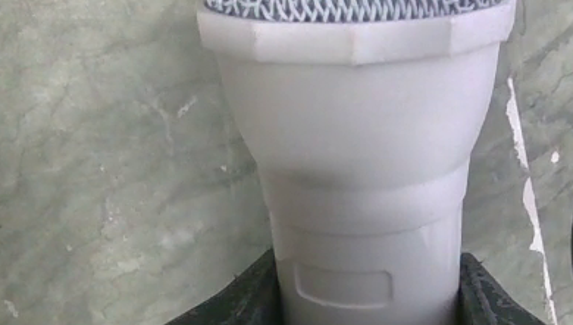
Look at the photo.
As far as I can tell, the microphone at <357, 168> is 93 millimetres from the camera.
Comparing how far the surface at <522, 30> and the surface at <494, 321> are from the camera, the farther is the surface at <522, 30>.
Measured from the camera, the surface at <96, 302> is 156 millimetres away.
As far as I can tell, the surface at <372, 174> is 93 millimetres from the camera.
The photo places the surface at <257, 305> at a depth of 107 millimetres.
